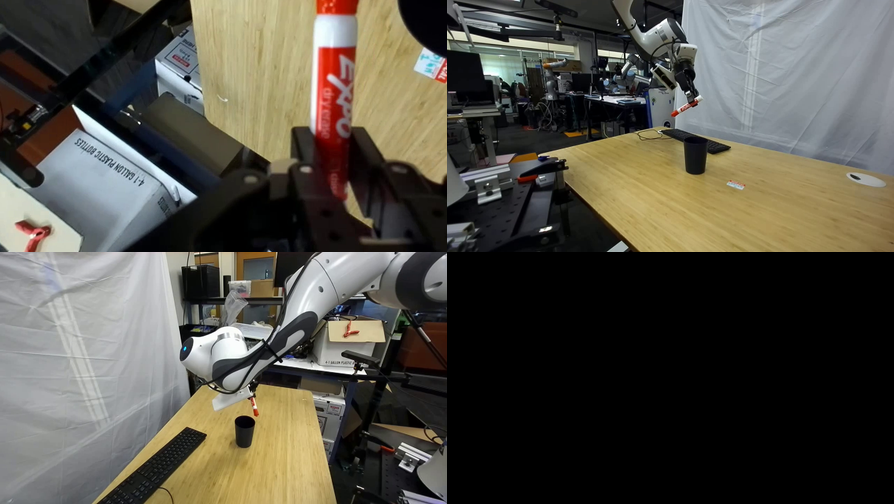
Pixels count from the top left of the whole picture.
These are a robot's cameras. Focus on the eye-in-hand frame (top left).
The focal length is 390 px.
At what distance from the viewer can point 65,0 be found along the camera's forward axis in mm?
2580

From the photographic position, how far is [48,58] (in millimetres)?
3767

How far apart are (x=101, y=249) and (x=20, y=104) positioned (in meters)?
0.38

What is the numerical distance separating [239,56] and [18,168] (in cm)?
38.7

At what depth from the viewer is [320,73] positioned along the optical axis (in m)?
0.14

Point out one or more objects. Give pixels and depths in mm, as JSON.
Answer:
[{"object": "red-and-white plastic marker", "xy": [335, 78], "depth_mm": 141}]

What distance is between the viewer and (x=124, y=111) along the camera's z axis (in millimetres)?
1013

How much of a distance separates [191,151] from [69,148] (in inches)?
12.60

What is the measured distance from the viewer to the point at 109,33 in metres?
1.57

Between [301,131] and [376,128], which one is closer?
[301,131]

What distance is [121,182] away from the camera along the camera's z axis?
1.01 metres

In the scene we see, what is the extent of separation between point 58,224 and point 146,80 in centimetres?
41.4

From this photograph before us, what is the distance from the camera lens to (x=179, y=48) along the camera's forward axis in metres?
1.03

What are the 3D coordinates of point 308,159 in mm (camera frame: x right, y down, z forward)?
(30, 12, 136)

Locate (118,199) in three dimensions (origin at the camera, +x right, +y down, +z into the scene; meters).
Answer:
(-0.250, 0.177, 0.982)

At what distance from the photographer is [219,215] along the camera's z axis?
0.10 metres

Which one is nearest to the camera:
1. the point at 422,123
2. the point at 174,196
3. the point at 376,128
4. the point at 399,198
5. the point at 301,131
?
the point at 399,198

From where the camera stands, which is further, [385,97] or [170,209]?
[170,209]
